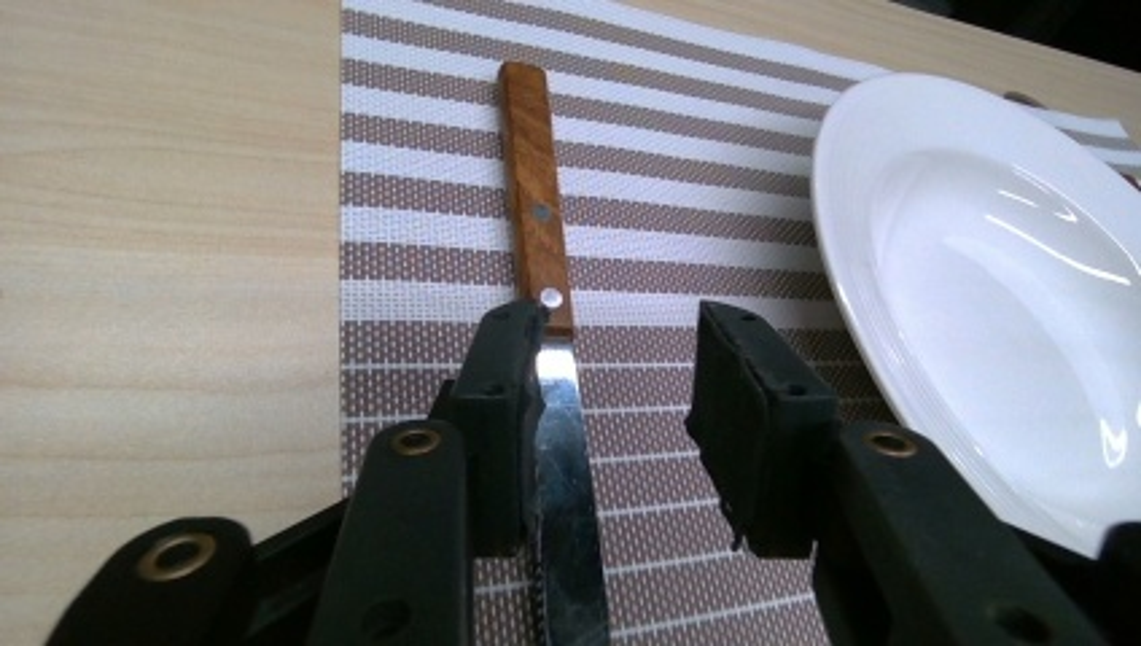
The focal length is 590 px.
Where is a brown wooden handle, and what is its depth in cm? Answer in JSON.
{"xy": [528, 135], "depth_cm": 17.7}
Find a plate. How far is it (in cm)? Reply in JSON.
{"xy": [980, 219], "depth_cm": 23.1}
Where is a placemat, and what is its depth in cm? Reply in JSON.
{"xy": [690, 103], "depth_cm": 22.5}
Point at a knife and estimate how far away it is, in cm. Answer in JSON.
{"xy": [571, 585], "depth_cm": 10.5}
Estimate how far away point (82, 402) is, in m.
0.115
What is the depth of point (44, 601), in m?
0.100
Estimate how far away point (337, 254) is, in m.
0.147
